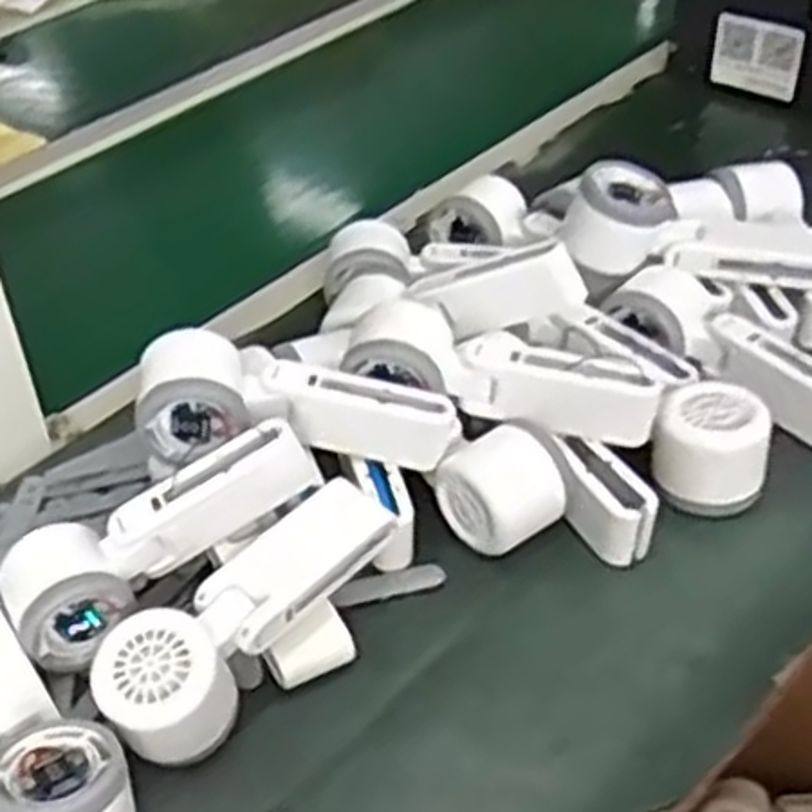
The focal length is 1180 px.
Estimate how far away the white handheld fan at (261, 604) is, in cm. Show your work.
Endpoints: (342, 478), (125, 742)
Physical size ≈ 16.6 cm
Size in pixels = √((342 - 125)² + (742 - 478)²) = 342 px
Depth = focal length × physical size / size in pixels = 1180 × 16.6 / 342 = 57.3 cm
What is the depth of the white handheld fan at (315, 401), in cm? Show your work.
Endpoints: (135, 401), (455, 405)
Physical size ≈ 17.1 cm
Size in pixels = √((455 - 135)² + (405 - 401)²) = 320 px
Depth = focal length × physical size / size in pixels = 1180 × 17.1 / 320 = 63.1 cm
